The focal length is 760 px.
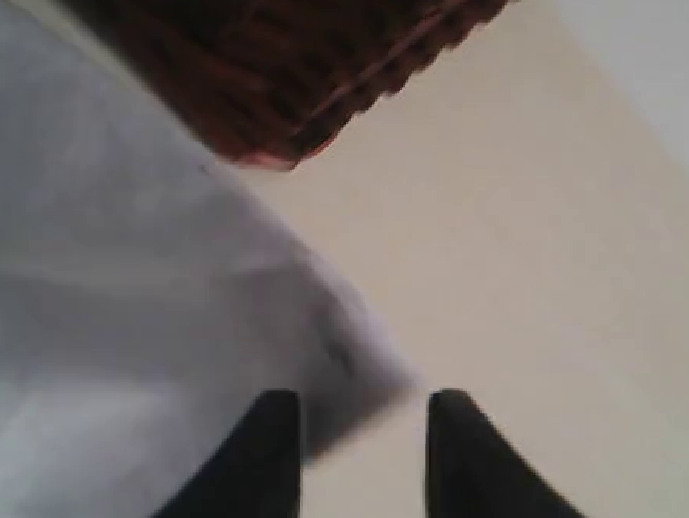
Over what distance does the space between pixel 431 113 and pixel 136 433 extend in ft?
0.704

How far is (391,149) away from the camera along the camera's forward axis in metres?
0.350

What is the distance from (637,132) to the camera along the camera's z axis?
0.469m

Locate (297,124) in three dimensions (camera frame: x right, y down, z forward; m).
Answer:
(-0.017, -0.049, 0.278)

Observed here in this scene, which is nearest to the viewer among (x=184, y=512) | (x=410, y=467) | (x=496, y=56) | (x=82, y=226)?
(x=184, y=512)

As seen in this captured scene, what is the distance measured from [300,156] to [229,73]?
0.145 feet

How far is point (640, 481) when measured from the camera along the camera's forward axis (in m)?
0.378

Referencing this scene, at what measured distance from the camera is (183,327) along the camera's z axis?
0.251 meters

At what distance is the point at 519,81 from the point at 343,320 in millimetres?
192

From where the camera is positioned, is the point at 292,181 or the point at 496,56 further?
the point at 496,56

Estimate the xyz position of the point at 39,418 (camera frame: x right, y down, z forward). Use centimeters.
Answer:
(-8.4, 4.4, 21.5)

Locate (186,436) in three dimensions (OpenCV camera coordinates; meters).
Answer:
(-0.049, 0.055, 0.241)

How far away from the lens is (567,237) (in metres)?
0.404

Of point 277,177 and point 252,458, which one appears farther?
point 277,177

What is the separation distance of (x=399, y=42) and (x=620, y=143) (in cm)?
26.9

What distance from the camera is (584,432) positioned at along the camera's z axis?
0.367m

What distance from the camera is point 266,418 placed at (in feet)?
0.341

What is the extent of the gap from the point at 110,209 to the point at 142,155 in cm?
2.5

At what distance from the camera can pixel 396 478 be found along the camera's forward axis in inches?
11.82

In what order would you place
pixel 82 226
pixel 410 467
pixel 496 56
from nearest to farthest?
pixel 82 226, pixel 410 467, pixel 496 56

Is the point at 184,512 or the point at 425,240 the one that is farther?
the point at 425,240

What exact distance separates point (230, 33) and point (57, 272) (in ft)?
0.315

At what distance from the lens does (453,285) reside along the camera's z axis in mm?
348
